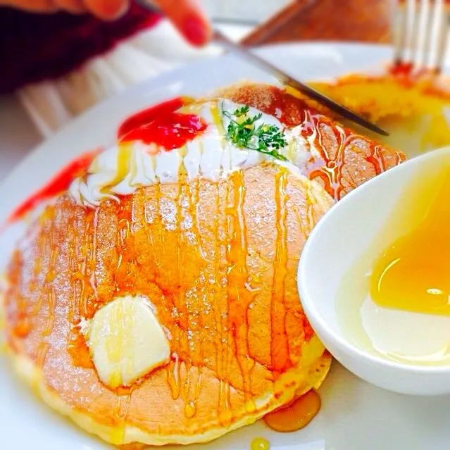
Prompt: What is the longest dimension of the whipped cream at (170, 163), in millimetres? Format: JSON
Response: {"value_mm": 91}

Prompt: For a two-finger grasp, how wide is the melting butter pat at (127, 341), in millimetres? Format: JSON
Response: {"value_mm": 31}

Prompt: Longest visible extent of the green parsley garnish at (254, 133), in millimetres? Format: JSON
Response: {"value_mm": 30}

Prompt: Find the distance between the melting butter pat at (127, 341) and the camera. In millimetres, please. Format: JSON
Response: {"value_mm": 358}

